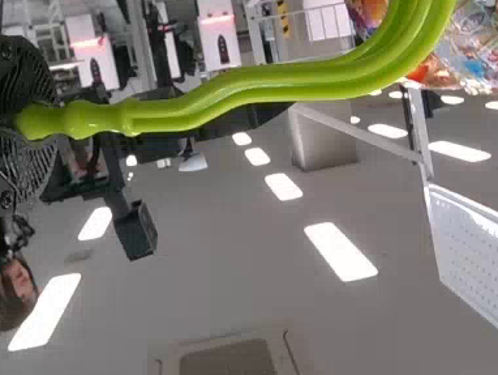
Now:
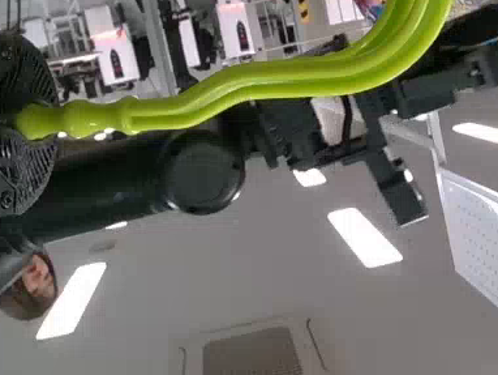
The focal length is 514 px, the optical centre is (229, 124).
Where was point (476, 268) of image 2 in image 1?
[460, 278]
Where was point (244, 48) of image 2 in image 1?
[224, 62]
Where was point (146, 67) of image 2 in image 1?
[125, 77]
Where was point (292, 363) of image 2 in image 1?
out of view
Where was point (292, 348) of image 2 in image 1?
[269, 360]
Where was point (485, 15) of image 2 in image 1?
moved
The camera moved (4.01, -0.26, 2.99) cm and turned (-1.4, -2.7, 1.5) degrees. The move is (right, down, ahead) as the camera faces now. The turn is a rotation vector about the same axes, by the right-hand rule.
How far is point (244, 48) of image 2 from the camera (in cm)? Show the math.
Same point in image 1: (224, 62)
Lens distortion: small
Without the rotation = (224, 62) rotated by (1.4, 2.7, -1.5) degrees = (246, 49)
Shift in x = 246 - 244 = 2 px, too small to triangulate
Depth ≈ 635.4 cm
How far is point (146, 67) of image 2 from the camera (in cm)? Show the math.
Same point in image 1: (125, 77)
Lens distortion: small
Without the rotation = (125, 77) rotated by (1.4, 2.7, -1.5) degrees = (148, 67)
Shift in x = 148 - 146 = 2 px, too small to triangulate
Depth ≈ 635.4 cm
